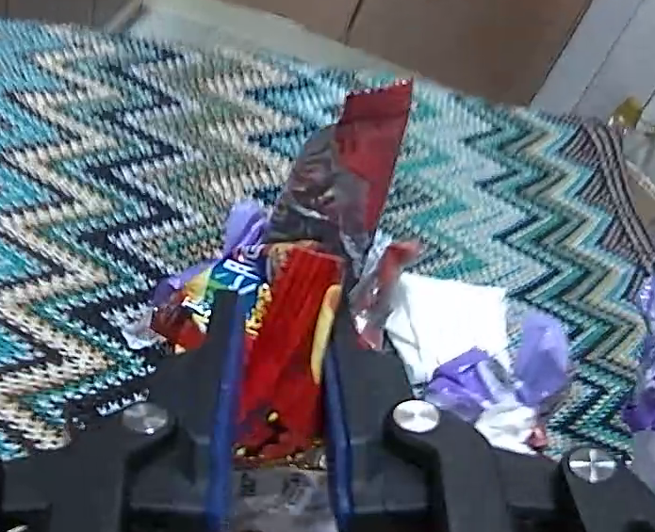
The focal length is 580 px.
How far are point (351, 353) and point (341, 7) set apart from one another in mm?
1150

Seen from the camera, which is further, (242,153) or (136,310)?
(242,153)

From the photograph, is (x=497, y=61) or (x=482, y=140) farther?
(x=497, y=61)

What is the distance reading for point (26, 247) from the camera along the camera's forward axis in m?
0.23

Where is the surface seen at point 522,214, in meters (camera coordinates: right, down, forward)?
(0.133, -0.031, 0.378)

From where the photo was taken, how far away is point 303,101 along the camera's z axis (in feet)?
1.18

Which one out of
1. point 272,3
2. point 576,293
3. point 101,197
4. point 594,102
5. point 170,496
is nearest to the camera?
point 170,496

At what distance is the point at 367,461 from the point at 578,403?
0.843 ft

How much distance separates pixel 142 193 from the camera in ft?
0.91

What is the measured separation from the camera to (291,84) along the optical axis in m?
0.36

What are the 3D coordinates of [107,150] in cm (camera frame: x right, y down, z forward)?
(-11.5, -5.8, 28.3)

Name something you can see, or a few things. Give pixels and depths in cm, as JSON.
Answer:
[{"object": "dark red wrapper", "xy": [345, 162], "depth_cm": 13.8}, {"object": "red snack wrapper", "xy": [289, 350], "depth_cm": 11.5}]

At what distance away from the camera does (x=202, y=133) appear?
12.40 inches

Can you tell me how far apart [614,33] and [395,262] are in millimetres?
957

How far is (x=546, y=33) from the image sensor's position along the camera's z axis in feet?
3.60

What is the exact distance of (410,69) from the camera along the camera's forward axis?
1214mm

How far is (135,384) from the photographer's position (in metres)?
0.22

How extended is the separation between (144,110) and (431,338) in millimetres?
200
